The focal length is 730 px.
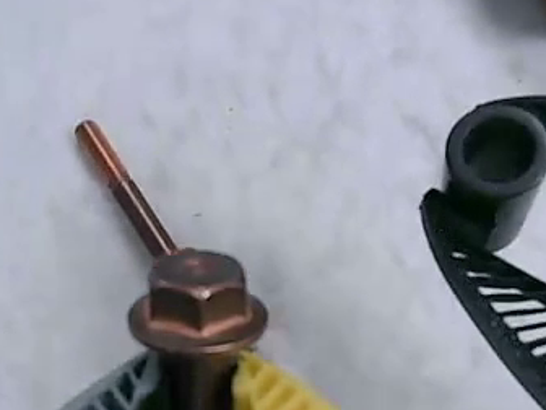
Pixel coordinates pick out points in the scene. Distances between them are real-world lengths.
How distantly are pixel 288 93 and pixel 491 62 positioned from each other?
0.082 metres

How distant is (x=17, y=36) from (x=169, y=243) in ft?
0.365

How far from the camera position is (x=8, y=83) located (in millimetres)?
302

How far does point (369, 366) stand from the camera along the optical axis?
27.6cm

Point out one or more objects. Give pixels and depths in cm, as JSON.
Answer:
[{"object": "loose bolt", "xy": [121, 183], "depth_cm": 28.4}]

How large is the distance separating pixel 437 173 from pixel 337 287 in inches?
2.38

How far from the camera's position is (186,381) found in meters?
0.116

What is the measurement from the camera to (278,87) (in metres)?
0.302

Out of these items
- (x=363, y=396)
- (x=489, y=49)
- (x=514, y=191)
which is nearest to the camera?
(x=514, y=191)

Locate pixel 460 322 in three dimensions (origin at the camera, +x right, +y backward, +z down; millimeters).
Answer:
(71, -280, 45)

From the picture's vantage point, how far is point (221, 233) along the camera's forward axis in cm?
28.8

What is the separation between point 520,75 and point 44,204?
197 millimetres

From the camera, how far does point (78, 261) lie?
28.5cm

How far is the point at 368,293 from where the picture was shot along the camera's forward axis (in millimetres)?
283

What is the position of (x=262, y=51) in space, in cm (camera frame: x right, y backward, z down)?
(-0.4, -30.5, -6.3)

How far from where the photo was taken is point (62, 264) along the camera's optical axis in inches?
11.20

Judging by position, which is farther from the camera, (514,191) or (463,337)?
(463,337)
